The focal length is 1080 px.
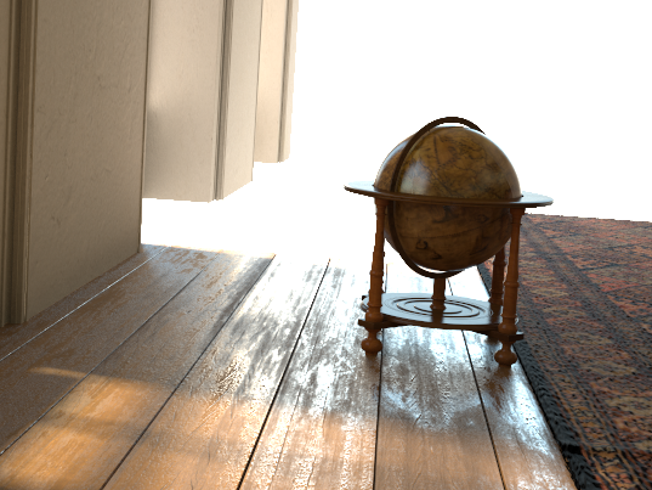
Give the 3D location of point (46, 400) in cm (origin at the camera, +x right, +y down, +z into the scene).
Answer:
(-135, 75, 514)

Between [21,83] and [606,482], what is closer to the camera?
[606,482]

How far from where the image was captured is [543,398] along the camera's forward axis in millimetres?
5827

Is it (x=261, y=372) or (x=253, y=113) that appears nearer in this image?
(x=261, y=372)

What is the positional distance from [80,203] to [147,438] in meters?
3.39

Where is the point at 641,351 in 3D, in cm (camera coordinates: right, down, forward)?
(198, 67, 707)

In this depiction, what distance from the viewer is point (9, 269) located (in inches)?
260

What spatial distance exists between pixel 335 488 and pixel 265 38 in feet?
58.7

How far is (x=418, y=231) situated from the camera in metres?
6.47

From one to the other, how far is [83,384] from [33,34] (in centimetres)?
230

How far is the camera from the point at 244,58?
15619mm

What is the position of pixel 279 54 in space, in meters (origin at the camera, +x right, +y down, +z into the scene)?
(-0.92, -3.83, 21.49)

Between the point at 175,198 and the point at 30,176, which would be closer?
the point at 30,176

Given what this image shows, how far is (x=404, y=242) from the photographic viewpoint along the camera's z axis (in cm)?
658

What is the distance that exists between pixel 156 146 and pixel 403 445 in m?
9.62

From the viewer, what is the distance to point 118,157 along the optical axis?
28.7ft

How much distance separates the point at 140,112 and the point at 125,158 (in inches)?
23.4

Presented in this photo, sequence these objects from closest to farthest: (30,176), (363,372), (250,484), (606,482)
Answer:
(250,484), (606,482), (363,372), (30,176)

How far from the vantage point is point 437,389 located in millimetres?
5909

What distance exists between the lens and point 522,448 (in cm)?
505

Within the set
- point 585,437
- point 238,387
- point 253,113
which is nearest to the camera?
point 585,437

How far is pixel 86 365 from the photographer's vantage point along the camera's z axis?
19.1ft

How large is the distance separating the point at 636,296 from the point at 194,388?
4.78m
